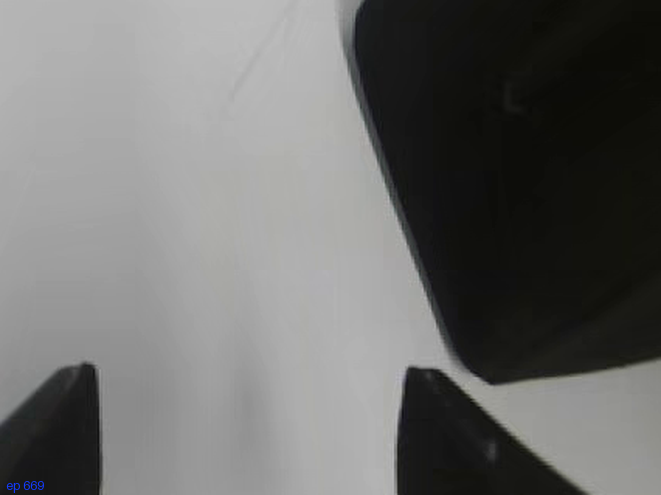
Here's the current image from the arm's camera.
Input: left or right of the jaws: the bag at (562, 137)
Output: The bag at (562, 137)? right.
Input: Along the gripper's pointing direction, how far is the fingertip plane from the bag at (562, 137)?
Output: Around 3.6 inches forward.
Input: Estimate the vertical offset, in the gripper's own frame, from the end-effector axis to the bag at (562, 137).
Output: Just 1.0 inches up.
